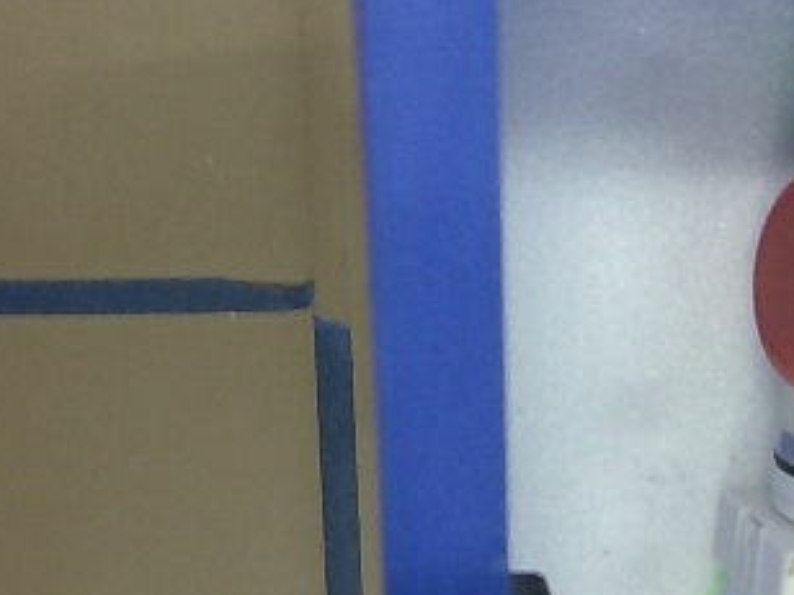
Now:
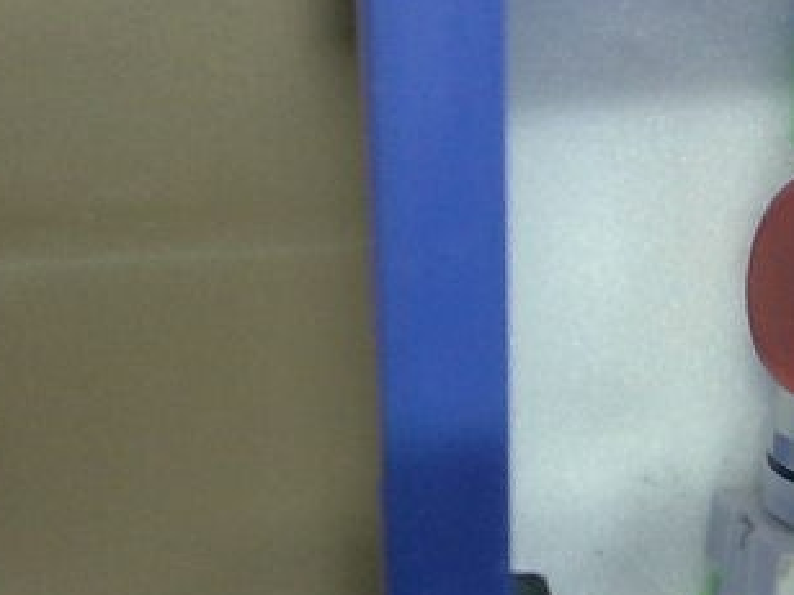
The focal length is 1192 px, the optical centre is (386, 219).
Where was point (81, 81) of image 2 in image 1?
out of view
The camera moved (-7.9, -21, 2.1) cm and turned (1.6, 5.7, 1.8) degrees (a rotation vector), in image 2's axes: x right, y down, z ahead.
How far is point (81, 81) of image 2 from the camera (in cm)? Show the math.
Same point in image 1: out of view, so can't triangulate
Depth by eye ≈ 25.6 cm
